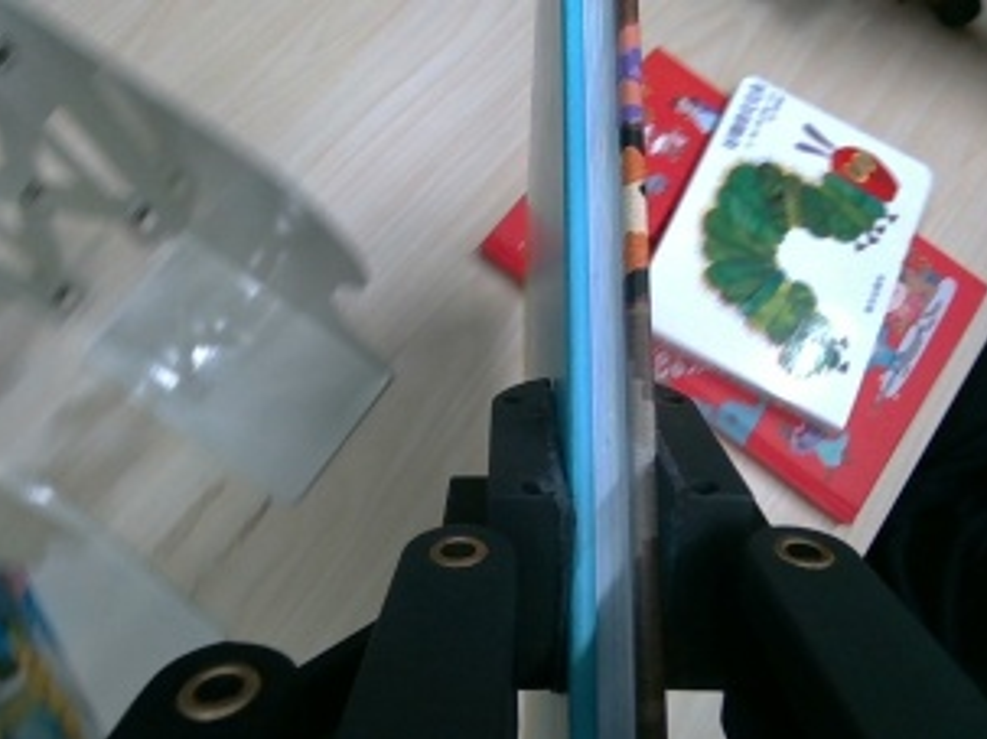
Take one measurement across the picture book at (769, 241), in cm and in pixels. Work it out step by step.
Real size ≈ 12.5 cm
Edge pixels: (685, 199), (888, 300)
Size in the image = √((888 - 685)² + (300 - 199)²) = 227 px
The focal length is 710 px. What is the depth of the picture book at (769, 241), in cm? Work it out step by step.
Distance = focal length × real size / size in the image = 710 × 12.5 / 227 = 39.1 cm
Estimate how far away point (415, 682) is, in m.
0.06
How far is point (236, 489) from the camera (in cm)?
34.8
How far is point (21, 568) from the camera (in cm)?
32.2
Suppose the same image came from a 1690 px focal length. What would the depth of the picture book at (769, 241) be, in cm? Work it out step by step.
Distance = focal length × real size / size in the image = 1690 × 12.5 / 227 = 93.1 cm
